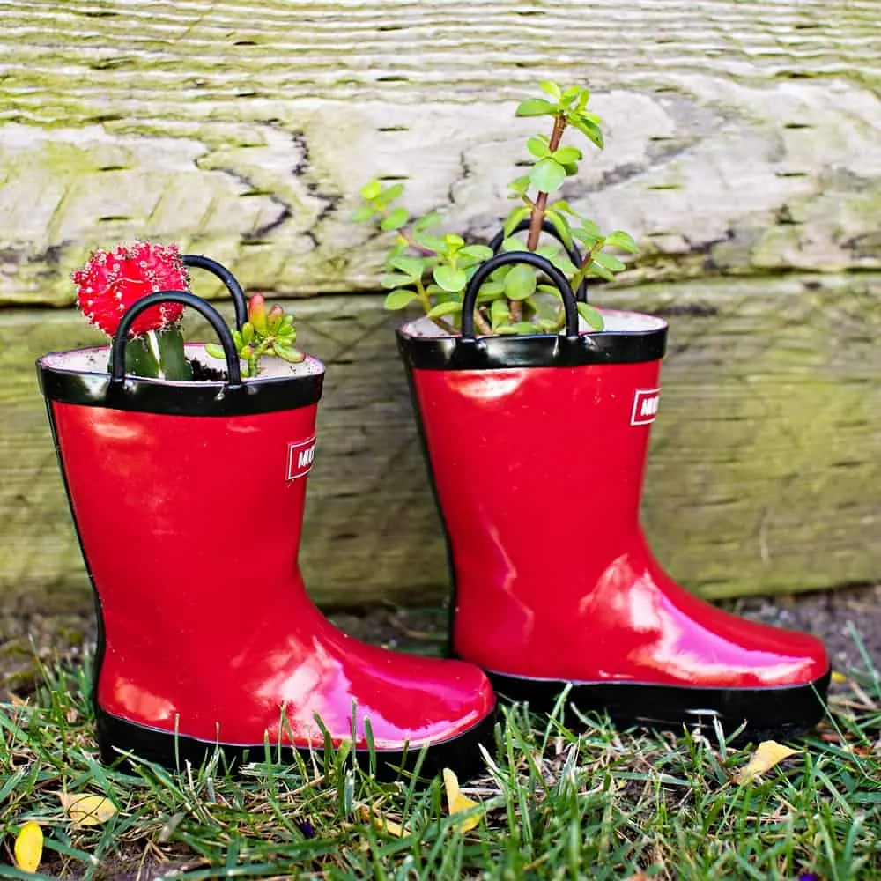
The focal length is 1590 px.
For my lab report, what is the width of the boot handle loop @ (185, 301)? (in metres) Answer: About 0.047m.
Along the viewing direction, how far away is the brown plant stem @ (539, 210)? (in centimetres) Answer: About 73.1cm.
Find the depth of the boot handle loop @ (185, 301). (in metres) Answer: About 0.646m.
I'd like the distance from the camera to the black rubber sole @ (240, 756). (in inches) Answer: About 27.6in.
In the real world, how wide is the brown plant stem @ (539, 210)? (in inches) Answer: About 0.2in.
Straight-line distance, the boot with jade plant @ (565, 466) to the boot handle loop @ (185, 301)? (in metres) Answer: About 0.190m.
